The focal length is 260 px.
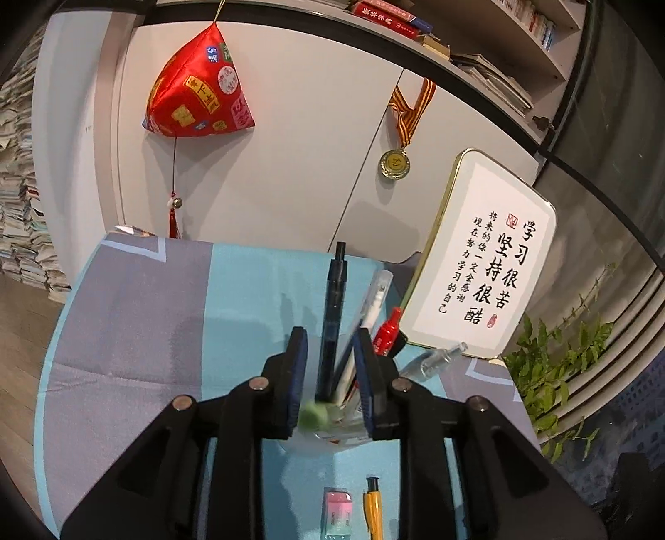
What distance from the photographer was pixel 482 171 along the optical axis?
0.236m

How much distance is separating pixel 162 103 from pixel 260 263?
9.47 inches

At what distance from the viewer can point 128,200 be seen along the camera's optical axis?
0.412m

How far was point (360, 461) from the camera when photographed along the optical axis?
0.174 meters

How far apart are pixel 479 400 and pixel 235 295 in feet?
0.820

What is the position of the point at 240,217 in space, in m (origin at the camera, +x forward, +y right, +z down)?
(0.514, -0.201, -0.116)

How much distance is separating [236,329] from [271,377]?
0.169 metres

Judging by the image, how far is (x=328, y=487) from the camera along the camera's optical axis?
14.9 cm

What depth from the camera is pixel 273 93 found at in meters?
0.350

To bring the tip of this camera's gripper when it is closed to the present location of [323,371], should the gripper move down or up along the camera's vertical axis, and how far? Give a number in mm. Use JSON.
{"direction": "down", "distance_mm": 23}

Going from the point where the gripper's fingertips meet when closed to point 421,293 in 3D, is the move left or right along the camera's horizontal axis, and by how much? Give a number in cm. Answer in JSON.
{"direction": "right", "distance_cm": 9.7}

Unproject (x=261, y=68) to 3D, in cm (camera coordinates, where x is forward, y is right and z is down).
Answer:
(31.3, -12.1, -33.8)

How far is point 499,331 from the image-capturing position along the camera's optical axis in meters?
0.294

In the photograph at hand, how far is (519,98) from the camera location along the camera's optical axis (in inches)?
18.60

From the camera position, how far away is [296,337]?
104 mm

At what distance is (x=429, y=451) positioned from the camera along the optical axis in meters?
0.047

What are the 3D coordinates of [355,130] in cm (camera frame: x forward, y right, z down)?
(42.9, 4.1, -26.6)

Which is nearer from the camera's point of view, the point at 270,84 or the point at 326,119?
the point at 270,84

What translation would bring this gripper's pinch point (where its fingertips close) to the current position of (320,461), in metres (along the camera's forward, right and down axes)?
(0.035, -0.011, 0.121)

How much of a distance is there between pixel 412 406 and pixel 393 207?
552mm

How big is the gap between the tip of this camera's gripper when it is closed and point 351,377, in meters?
0.027

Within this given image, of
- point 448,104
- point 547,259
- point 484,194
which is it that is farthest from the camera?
point 547,259

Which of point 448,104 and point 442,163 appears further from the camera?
point 442,163

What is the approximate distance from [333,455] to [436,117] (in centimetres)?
57.3

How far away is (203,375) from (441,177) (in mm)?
587

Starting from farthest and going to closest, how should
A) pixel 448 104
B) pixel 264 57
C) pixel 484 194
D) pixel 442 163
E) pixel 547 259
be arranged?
1. pixel 547 259
2. pixel 442 163
3. pixel 448 104
4. pixel 264 57
5. pixel 484 194
